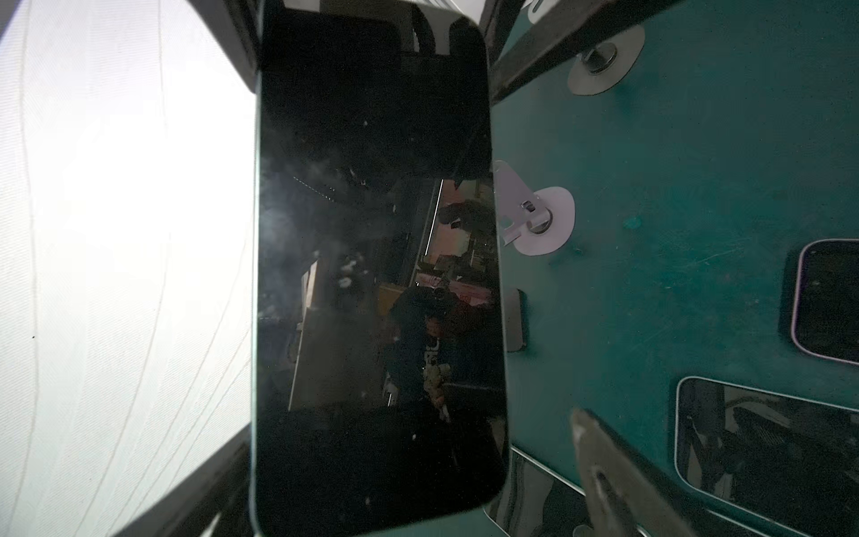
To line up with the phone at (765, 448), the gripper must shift right.
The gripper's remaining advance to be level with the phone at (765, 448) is 0.055 meters.
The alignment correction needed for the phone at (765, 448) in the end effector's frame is 0.217 meters right and 0.098 meters down.
